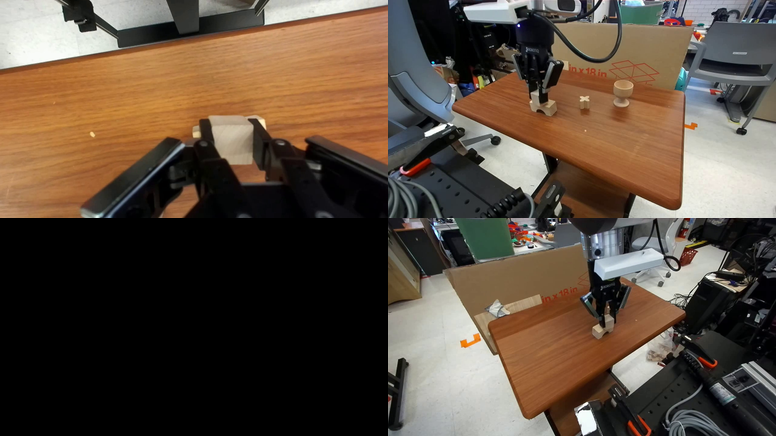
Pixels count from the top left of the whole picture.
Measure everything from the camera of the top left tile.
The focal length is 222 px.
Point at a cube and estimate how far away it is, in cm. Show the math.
Location: (232, 142)
Edges: (234, 115), (234, 165)
Apparent size = 165 - 115 = 50 px
Actual size ≈ 3.8 cm
Depth = focal length × actual size / apparent size = 222 × 3.8 / 50 = 16.9 cm
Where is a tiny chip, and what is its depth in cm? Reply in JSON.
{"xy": [92, 134], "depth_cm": 22.2}
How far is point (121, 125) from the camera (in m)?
0.22
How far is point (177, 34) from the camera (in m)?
0.92
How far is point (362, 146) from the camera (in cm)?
21.3
